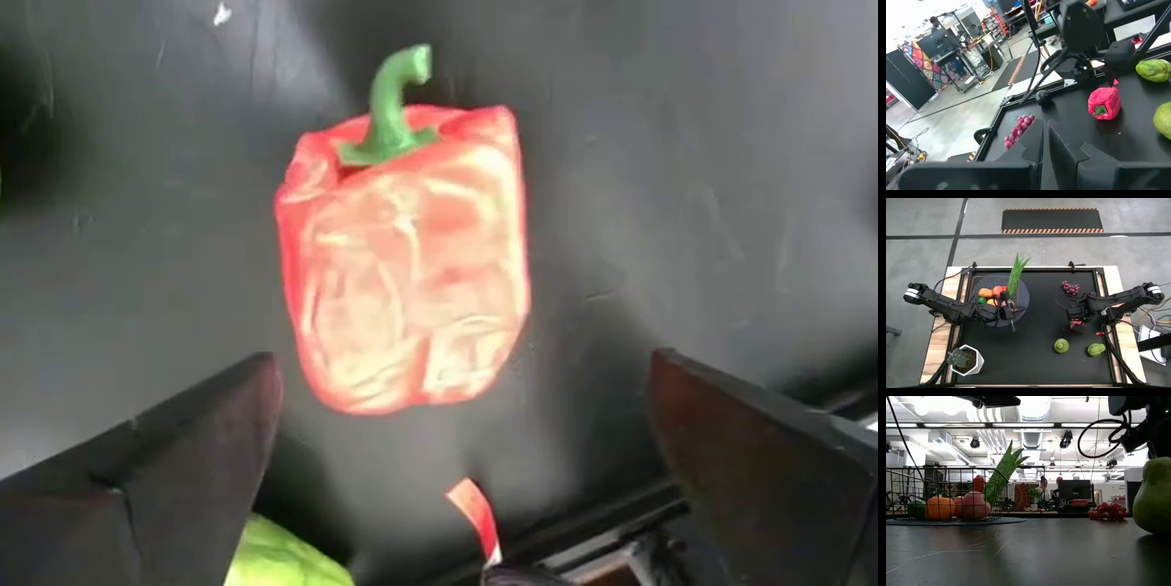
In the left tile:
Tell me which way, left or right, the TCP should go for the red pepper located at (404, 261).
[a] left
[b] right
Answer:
a
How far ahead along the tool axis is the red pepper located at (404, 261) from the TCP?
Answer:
1.5 centimeters
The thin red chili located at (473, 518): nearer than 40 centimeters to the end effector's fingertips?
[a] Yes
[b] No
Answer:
a
